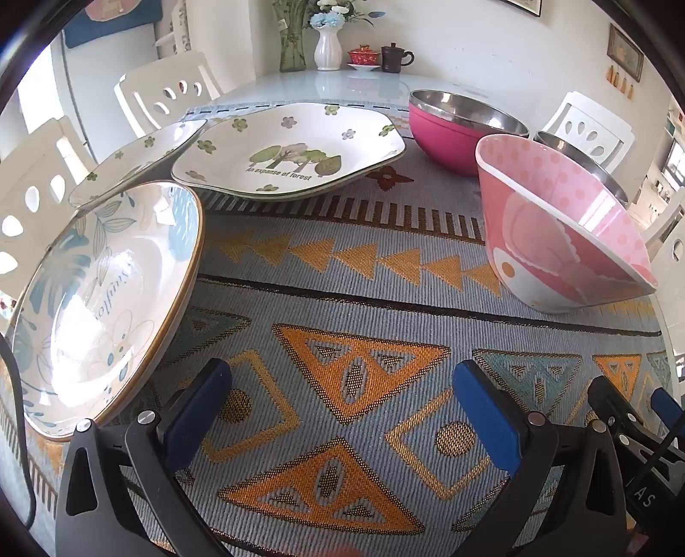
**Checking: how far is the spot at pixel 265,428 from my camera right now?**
About 9.8 centimeters.

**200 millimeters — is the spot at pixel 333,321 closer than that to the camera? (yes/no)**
Yes.

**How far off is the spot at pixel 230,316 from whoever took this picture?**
About 13.0 centimeters.

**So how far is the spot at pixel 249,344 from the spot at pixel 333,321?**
About 4.3 centimeters.

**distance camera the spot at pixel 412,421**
About 9.9 centimeters.

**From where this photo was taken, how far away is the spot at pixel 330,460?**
About 9.0 centimeters.

